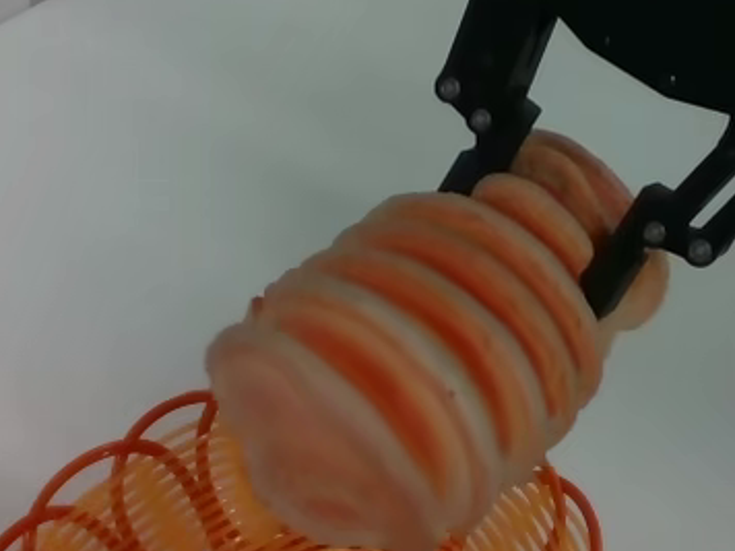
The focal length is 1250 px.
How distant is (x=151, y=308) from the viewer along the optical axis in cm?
42.3

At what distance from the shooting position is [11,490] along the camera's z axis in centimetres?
36.0

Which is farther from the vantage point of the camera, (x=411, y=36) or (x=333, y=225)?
(x=411, y=36)

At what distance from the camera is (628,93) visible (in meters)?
0.592

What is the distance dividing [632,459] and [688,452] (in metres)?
0.022

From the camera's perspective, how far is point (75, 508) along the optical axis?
0.304 meters

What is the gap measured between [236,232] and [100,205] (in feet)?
0.164

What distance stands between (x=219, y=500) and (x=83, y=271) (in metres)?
0.120

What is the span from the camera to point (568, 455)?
412mm

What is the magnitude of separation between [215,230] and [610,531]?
0.575ft

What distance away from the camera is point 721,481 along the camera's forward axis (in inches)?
16.46

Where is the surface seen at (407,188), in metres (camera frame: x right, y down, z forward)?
(0.016, -0.035, 0.503)

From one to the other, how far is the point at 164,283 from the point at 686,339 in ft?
0.632

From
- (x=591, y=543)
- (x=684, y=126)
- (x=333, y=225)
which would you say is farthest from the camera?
(x=684, y=126)

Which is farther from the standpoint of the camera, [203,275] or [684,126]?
[684,126]

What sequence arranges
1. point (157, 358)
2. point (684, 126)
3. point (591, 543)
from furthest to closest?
point (684, 126) > point (157, 358) > point (591, 543)

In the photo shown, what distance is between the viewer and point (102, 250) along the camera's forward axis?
43.9 cm

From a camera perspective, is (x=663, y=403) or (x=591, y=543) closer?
(x=591, y=543)

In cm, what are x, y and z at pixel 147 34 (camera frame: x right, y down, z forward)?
(-9.6, -10.6, 54.8)

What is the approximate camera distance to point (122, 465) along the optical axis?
0.314 m

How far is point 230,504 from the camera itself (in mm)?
356

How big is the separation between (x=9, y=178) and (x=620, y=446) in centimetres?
23.6

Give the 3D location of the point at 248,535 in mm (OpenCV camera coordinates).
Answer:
(-33, 72, 349)
